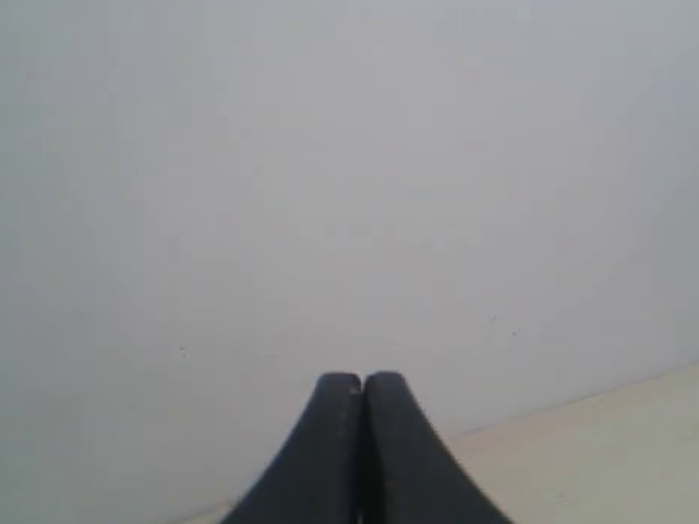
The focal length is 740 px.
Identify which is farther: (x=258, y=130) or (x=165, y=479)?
(x=165, y=479)

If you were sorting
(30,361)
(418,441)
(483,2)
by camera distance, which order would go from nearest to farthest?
1. (418,441)
2. (483,2)
3. (30,361)

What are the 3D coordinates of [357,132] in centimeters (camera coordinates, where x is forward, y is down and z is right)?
(62.0, -10.9, 0.6)

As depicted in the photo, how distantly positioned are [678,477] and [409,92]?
357mm

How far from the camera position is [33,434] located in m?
0.71

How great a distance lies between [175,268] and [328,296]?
137 millimetres

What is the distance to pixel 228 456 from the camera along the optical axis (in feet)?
2.40

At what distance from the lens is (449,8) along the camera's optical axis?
1.918 ft

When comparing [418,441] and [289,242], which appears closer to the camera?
[418,441]

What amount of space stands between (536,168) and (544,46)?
10.3 centimetres

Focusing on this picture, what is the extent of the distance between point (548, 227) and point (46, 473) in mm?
521

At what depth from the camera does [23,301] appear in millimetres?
663

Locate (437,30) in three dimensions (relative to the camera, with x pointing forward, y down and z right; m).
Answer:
(0.591, -0.186, 0.071)

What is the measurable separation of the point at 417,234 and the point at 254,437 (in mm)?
253

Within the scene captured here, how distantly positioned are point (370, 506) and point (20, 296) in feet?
2.07

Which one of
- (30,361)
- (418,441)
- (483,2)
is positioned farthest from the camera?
(30,361)

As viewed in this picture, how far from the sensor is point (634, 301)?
68.2 centimetres

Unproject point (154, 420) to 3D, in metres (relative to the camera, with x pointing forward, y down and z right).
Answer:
(0.715, 0.148, -0.183)

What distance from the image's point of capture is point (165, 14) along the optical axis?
575 millimetres

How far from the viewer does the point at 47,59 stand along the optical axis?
23.01 inches

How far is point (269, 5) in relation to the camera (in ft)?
1.89

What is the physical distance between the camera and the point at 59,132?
60.7 cm

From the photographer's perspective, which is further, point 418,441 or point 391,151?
point 391,151
